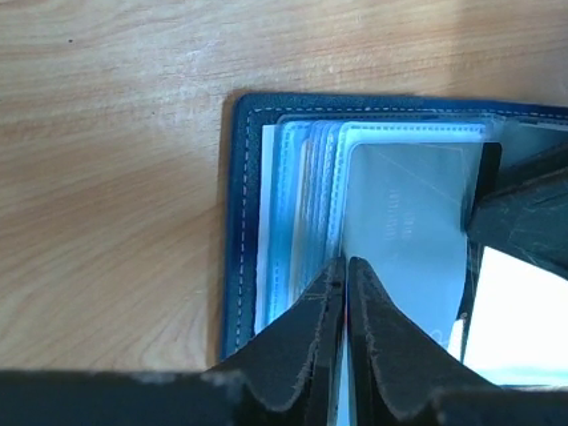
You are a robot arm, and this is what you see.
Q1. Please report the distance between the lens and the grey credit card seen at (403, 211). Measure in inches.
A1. 6.2

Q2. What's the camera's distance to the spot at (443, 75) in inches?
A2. 6.5

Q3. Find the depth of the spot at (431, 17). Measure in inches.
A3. 6.1

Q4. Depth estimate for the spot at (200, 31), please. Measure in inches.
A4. 5.1

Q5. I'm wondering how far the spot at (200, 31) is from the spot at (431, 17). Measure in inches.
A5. 2.6

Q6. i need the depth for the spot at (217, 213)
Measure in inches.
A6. 5.7

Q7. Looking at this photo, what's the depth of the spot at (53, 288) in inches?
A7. 5.3

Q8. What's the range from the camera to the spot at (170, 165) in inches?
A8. 5.4

